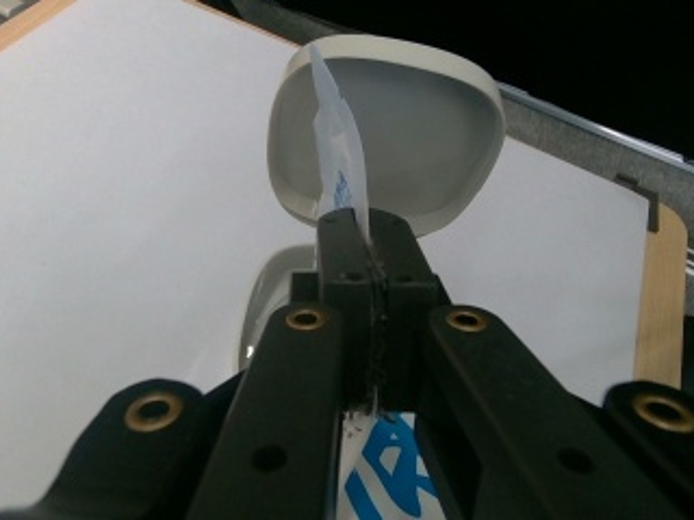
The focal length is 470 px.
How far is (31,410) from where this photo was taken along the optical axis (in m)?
0.23

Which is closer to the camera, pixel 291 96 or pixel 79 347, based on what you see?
pixel 291 96

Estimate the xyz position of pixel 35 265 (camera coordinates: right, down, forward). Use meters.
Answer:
(-0.183, 0.003, 0.267)

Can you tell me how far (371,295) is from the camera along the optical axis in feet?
0.29

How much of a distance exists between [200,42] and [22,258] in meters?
0.23

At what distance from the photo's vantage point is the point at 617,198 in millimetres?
384

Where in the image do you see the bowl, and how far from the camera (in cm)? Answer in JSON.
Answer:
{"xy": [410, 131], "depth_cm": 15.6}

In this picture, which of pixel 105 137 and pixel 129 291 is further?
pixel 105 137

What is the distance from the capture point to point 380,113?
0.15 m

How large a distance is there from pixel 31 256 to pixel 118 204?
0.193ft

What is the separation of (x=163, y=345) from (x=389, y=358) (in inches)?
7.98

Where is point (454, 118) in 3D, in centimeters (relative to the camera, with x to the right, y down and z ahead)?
(3.3, -4.4, 14.9)

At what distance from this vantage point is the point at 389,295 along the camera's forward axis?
88mm

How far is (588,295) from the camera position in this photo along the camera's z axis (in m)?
0.33

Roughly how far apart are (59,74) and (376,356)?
14.81 inches

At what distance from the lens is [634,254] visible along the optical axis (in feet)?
1.17

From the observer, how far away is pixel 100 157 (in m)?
0.31
